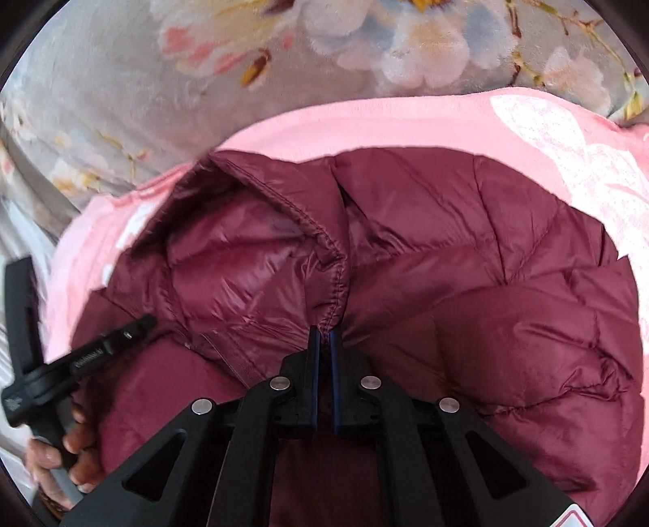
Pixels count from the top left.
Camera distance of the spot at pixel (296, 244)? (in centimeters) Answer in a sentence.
I'd estimate 14.6 cm.
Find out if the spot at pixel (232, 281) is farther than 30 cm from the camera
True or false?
false
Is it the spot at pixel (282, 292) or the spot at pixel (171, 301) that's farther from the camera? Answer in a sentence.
The spot at pixel (171, 301) is more distant.
